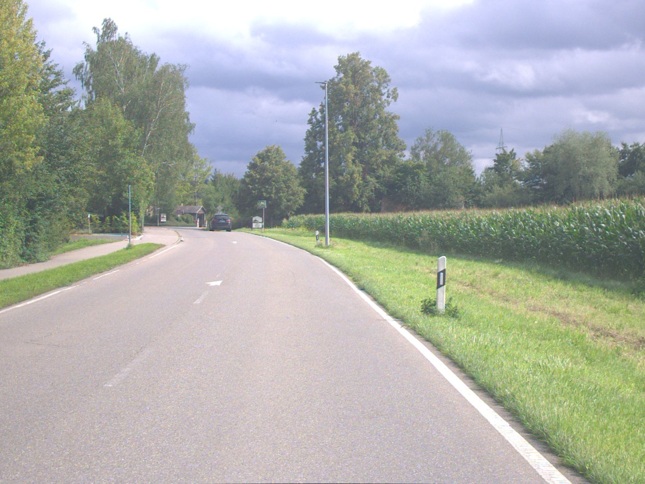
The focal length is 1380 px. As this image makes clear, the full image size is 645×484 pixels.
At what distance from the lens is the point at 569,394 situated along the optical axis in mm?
11689

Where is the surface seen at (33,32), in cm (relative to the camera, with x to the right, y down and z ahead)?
(-1023, -737, 4879)

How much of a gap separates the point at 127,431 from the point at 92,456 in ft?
3.12

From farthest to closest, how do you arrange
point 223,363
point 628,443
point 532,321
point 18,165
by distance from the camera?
point 18,165 → point 532,321 → point 223,363 → point 628,443

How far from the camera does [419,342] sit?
1668 centimetres

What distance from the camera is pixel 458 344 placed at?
15.8 meters

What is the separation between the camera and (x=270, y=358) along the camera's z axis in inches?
584

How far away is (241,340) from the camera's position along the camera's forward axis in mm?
16946

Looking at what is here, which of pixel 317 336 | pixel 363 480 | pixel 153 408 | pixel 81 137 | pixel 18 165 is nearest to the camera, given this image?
pixel 363 480

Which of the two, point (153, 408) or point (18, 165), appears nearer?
point (153, 408)

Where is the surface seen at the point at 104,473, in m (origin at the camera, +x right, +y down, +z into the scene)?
(-1.28, 1.35, 8.13)

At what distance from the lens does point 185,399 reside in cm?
1153

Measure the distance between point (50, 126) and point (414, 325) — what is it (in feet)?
100

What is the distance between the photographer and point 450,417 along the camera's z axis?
34.5 feet

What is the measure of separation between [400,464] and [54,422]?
2867 millimetres

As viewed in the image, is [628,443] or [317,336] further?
[317,336]

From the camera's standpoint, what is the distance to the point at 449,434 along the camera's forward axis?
386 inches

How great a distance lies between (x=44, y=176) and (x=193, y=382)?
136ft

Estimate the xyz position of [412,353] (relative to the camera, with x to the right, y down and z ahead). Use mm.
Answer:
(1006, 1245, 15512)

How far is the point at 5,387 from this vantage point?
12.2m

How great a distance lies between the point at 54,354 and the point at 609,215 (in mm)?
24634

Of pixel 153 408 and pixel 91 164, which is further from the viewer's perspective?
pixel 91 164

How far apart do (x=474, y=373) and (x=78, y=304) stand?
1192 centimetres
